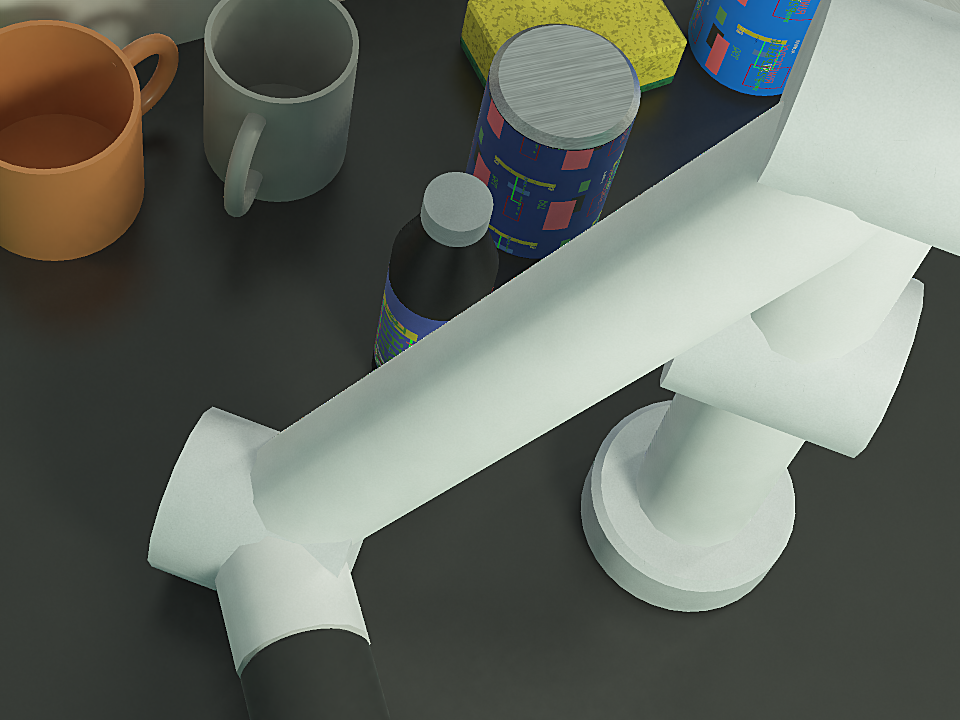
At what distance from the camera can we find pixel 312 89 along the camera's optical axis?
989 mm

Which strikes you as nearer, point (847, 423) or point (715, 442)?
point (847, 423)

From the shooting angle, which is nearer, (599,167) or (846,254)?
(846,254)

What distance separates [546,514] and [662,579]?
0.07 m

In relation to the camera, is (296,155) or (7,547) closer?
(7,547)

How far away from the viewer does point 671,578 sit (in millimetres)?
859

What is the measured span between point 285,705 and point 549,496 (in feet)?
0.67

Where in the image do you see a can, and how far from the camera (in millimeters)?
(552,135), 872 millimeters

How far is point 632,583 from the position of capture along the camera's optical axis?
2.872 ft

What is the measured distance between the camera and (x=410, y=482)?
0.75 m

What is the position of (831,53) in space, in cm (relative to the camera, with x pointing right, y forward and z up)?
(11.2, 58.8, 9.7)

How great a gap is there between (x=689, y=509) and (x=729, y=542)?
0.04m

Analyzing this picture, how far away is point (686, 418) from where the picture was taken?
789 mm

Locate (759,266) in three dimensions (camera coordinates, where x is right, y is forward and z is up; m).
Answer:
(0.097, 0.641, 0.032)

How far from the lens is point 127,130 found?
87.8 centimetres

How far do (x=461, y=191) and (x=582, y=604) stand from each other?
215 millimetres

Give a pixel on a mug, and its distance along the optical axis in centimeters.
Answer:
(277, 67), 98.0 centimeters

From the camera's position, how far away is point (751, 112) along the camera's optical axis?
1.03 meters

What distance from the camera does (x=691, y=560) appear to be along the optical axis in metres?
0.86
